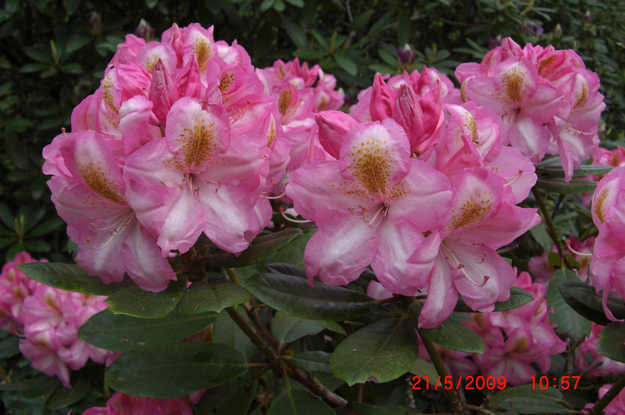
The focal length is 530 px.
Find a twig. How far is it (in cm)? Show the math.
Position in the image: (551, 228)
Endpoints: (534, 186), (571, 270)
Size in the image = √((571 − 534)² + (270 − 186)²) = 92 px
Actual size ≈ 6.6 cm
Depth = focal length × actual size ÷ size in the image = 530 × 6.6 ÷ 92 = 38.0 cm
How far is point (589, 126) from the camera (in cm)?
34.8
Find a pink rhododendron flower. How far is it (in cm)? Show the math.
Position in the image: (369, 206)
Endpoints: (340, 284), (397, 125)
Size in the image = √((397 − 340)² + (284 − 125)²) = 169 px
Actual size ≈ 7.3 cm
Depth = focal length × actual size ÷ size in the image = 530 × 7.3 ÷ 169 = 22.9 cm
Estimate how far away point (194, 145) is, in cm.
23.4
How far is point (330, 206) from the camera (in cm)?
23.7
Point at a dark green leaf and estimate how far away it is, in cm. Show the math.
Position in the image: (175, 369)
Endpoints: (106, 376), (245, 361)
Size in the image = √((245 − 106)² + (376 − 361)²) = 140 px
Actual size ≈ 7.5 cm
Depth = focal length × actual size ÷ size in the image = 530 × 7.5 ÷ 140 = 28.4 cm
